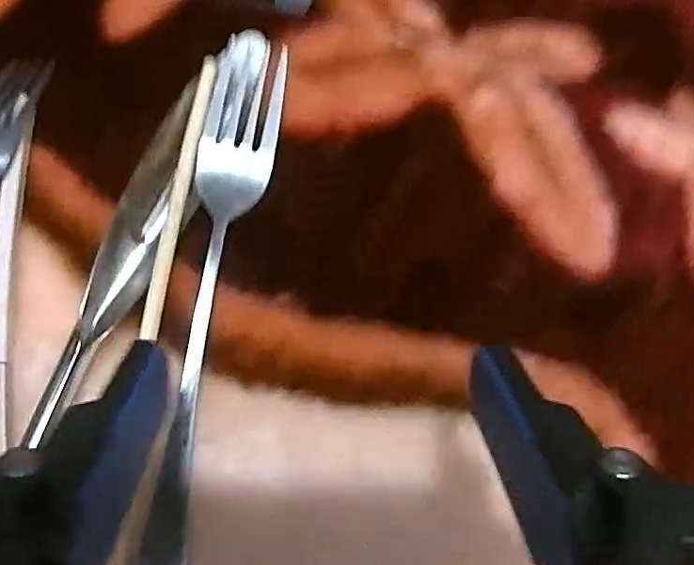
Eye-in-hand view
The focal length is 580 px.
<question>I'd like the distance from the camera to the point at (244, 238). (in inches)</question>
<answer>The point at (244, 238) appears at a camera distance of 7 in.</answer>
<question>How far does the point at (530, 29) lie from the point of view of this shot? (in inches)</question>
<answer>In camera coordinates, the point at (530, 29) has a depth of 9 in.</answer>
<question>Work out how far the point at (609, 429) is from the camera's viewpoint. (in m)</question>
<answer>In this image, the depth of the point at (609, 429) is roughly 0.16 m.</answer>
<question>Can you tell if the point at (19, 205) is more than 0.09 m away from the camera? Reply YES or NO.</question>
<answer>YES</answer>
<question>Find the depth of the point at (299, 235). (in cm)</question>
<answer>The distance from the camera to the point at (299, 235) is 17 cm.</answer>
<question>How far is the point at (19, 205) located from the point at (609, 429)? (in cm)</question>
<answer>A string stretched from the point at (19, 205) to the point at (609, 429) would measure 19 cm.</answer>
